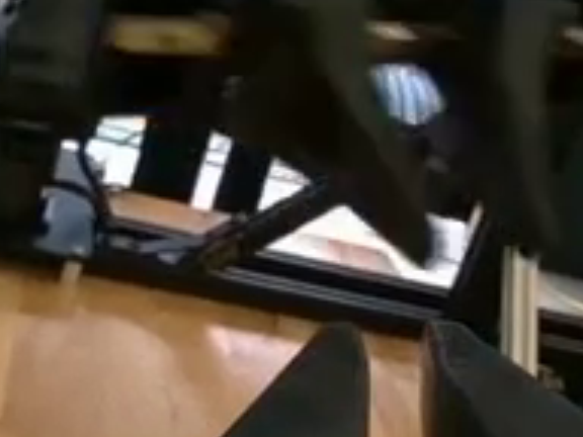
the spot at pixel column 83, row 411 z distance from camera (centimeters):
56.1
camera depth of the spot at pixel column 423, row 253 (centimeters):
29.1
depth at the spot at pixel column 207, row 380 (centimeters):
63.7
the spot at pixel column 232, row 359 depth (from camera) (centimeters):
67.1
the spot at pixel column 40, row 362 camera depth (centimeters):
59.2
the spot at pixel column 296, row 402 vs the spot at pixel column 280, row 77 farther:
spot at pixel column 280, row 77
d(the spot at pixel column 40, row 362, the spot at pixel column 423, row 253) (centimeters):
36.4
